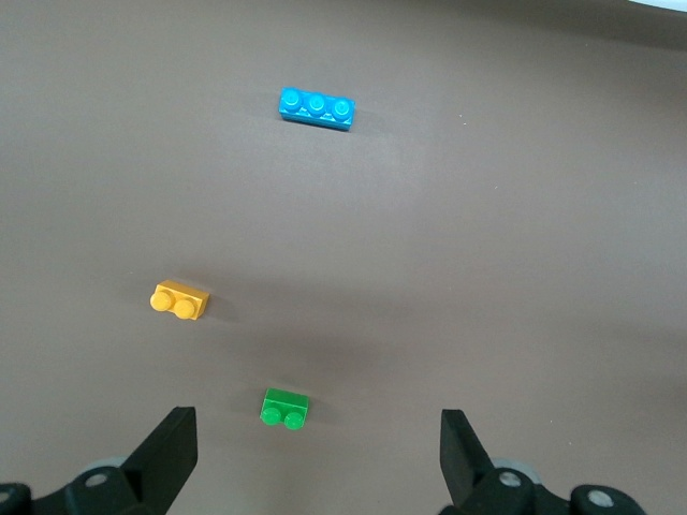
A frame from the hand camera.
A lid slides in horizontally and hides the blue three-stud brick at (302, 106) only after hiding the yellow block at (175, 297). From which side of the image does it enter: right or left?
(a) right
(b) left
(b)
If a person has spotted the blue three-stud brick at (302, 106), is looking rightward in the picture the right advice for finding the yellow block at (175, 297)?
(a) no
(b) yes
(a)
